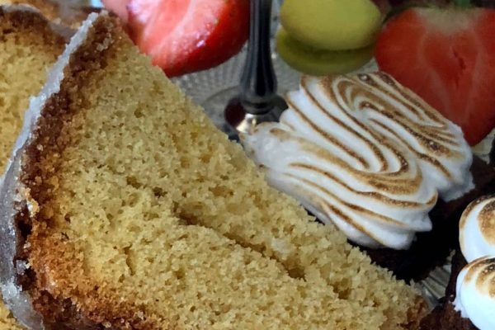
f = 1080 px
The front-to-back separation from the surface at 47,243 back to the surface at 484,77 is 0.085 metres.
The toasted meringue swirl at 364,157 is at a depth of 0.227 metres.
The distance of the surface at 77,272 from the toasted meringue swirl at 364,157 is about 0.067 metres.
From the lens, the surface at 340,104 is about 0.236 metres away.
